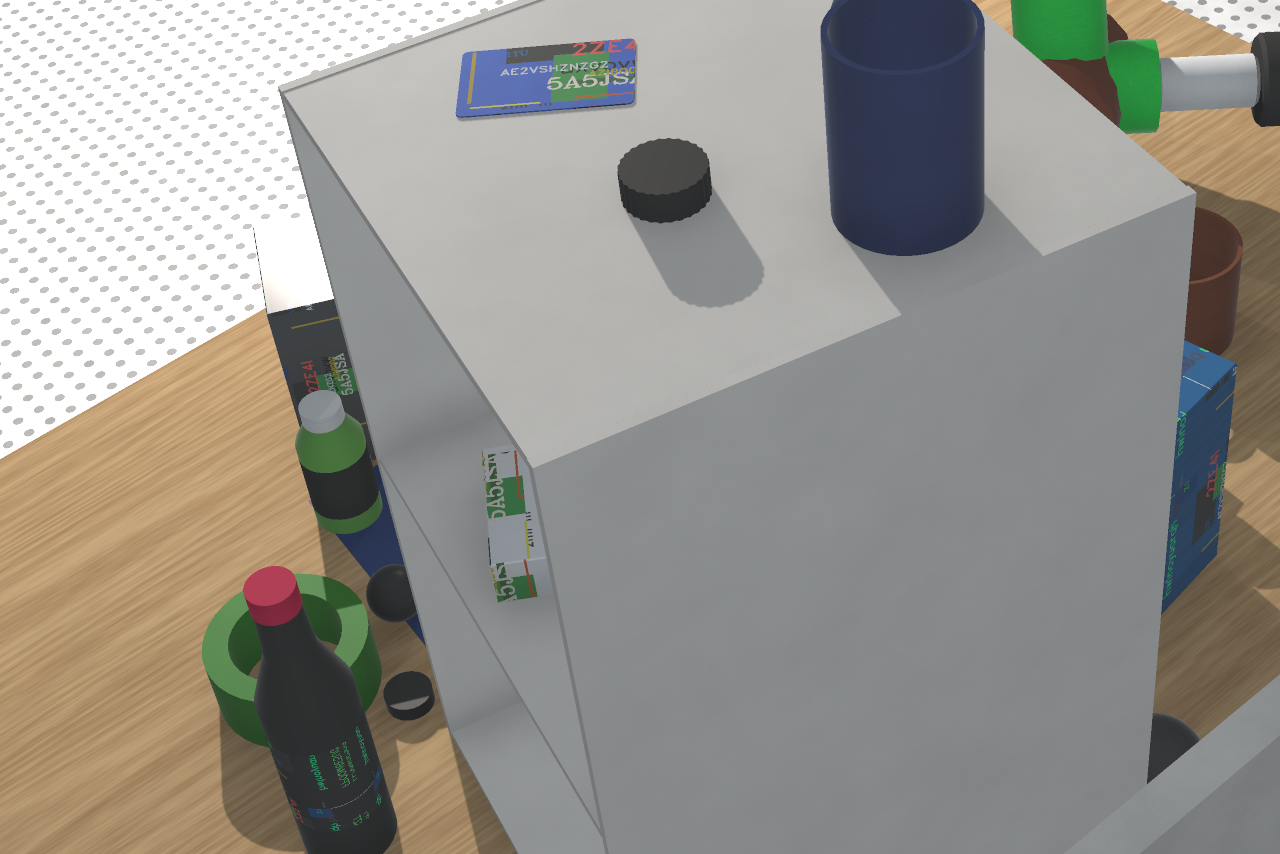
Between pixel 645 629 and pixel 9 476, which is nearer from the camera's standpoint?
pixel 645 629

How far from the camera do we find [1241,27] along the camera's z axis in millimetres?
2970

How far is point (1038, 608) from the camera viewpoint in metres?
1.107

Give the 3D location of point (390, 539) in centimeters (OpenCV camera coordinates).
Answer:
(-17.7, 8.0, 158.7)

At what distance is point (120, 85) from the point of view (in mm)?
3155

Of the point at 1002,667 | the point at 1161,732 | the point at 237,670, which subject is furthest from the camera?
the point at 237,670

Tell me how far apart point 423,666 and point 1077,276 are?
66.8 centimetres

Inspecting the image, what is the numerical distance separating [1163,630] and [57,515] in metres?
0.795

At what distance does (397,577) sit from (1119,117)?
0.660 metres

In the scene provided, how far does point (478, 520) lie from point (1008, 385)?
35.3 centimetres

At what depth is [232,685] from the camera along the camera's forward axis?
1441 mm

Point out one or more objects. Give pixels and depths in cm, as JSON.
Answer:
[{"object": "ball", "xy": [391, 594], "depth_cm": 150.1}, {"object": "bottle", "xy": [316, 726], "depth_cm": 129.1}]

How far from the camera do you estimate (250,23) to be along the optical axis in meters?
3.235

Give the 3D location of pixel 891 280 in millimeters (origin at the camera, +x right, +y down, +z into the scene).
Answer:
(107, -62, 948)

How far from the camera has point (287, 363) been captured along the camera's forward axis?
156.7 centimetres

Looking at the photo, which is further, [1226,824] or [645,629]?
[645,629]

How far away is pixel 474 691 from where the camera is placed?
1.433 meters

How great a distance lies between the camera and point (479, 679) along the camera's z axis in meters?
1.428
